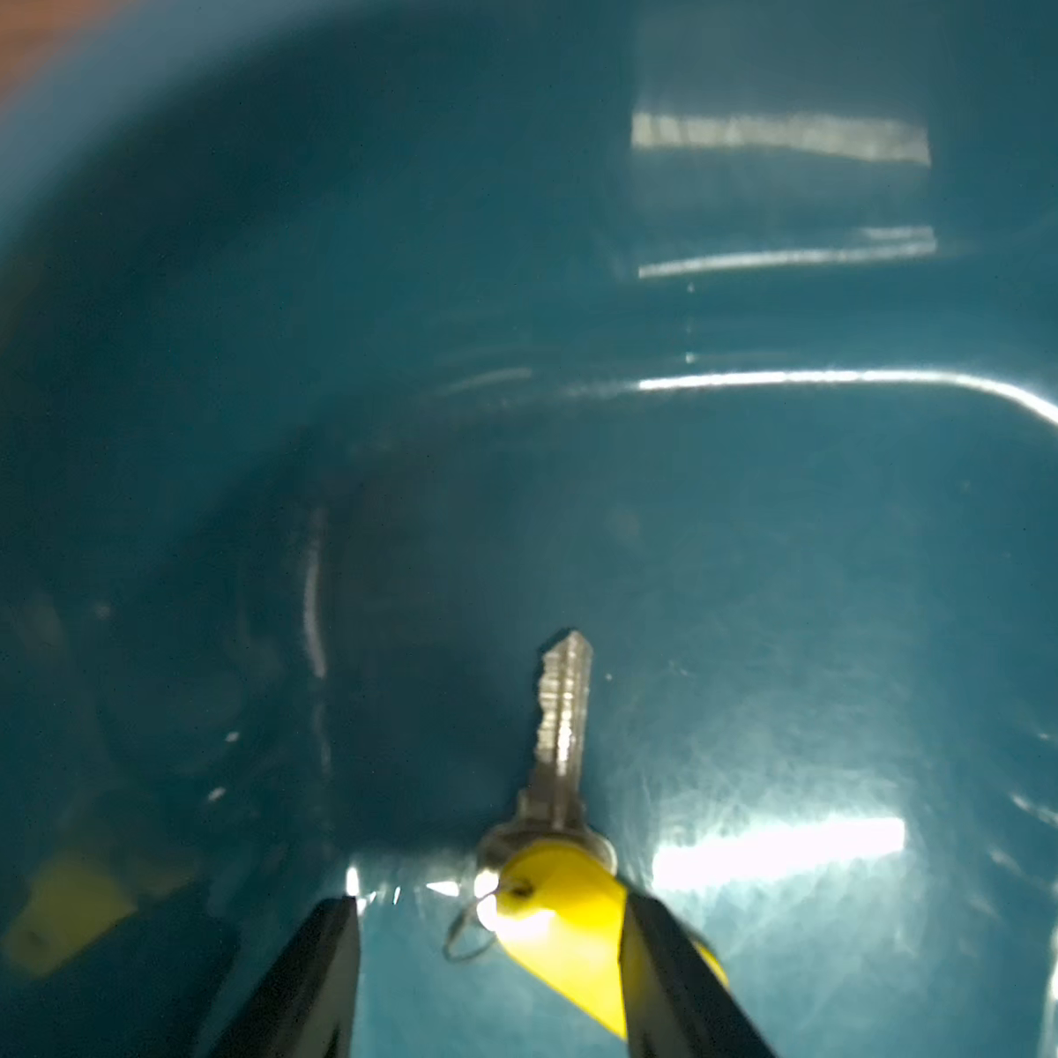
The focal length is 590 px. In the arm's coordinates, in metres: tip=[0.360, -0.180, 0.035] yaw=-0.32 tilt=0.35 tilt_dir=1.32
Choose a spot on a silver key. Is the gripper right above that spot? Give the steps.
Silver key: at (549, 802)
Spot straight below the gripper: (479, 874)
Gap right in the picture ≈ 0.012 m
Gap up in the picture ≈ 0.011 m
Picture right, in the arm's axes = (cos(yaw), sin(yaw)) = (cos(-0.32), sin(-0.32)) = (0.949, -0.315)
Picture up, in the arm's axes = (-sin(yaw), cos(yaw)) = (0.315, 0.949)
Move = gap right × picture right + gap up × picture up = 0.012 × (0.949, -0.315) + 0.011 × (0.315, 0.949) = (0.015, 0.007) m
New position = tip + move = (0.360, -0.180) + (0.015, 0.007) = (0.375, -0.173) m
Length of the move = √(0.015² + 0.007²) = 0.017 m
Lined up (within 0.02 m)? 0.017 < 0.02, so yes
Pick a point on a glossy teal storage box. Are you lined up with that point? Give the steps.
Glossy teal storage box: at (926, 526)
Spot straight below the gripper: (479, 874)
Gap right in the picture ≈ 0.070 m
Gap up in the picture ≈ 0.057 m
Picture right, in the arm's axes = (cos(yaw), sin(yaw)) = (cos(-0.32), sin(-0.32)) = (0.949, -0.315)
Picture up, in the arm's axes = (-sin(yaw), cos(yaw)) = (0.315, 0.949)
Move = gap right × picture right + gap up × picture up = 0.070 × (0.949, -0.315) + 0.057 × (0.315, 0.949) = (0.084, 0.032) m
New position = tip + move = (0.360, -0.180) + (0.084, 0.032) = (0.444, -0.148) m
Length of the move = √(0.084² + 0.032²) = 0.090 m
Lined up (within 0.02 m)? 0.090 ≥ 0.02, so no
